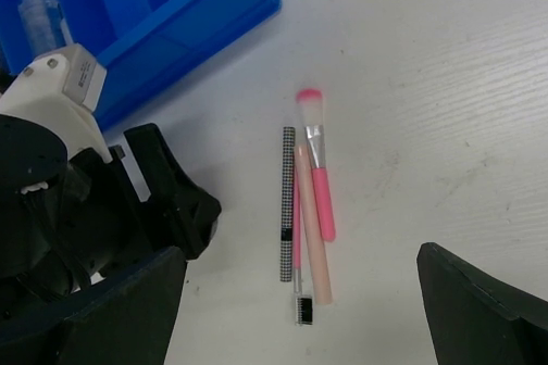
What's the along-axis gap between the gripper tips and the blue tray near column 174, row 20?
0.217 m
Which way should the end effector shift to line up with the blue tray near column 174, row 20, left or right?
left
